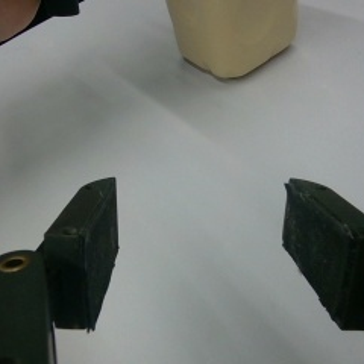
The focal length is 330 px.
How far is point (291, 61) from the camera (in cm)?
26.0
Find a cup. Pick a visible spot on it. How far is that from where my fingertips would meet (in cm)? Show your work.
Where the fingertips would meet: pixel (199, 206), depth ≈ 11.2 cm
Cup: pixel (232, 35), depth ≈ 22.5 cm
Forward = object depth - fingertip depth = 22.5 - 11.2 = 11.3 cm
Right of the fingertips ≈ 3.2 cm
Down from the fingertips ≈ -10.9 cm
Total distance = √(forward² + right² + down²) = √(11.3² + 3.2² + (-10.9)²) = 16.0 cm
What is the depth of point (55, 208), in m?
0.22
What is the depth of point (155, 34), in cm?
34.2
